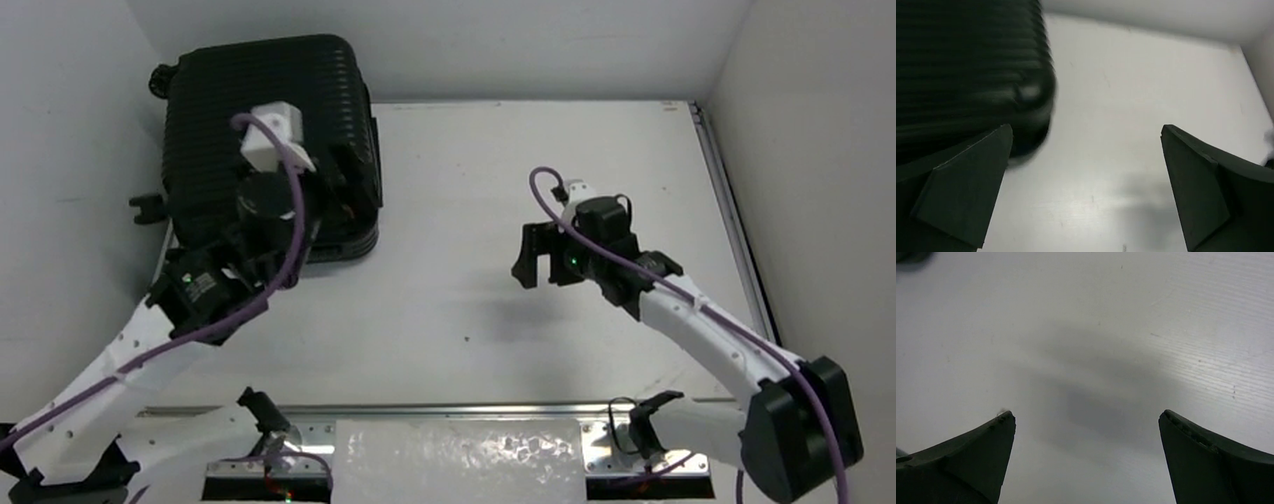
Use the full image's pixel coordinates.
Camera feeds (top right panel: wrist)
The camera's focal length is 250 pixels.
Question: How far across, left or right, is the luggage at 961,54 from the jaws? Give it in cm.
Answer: Left by 16.8 cm

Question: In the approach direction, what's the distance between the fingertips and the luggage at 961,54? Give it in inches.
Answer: 6.8 in

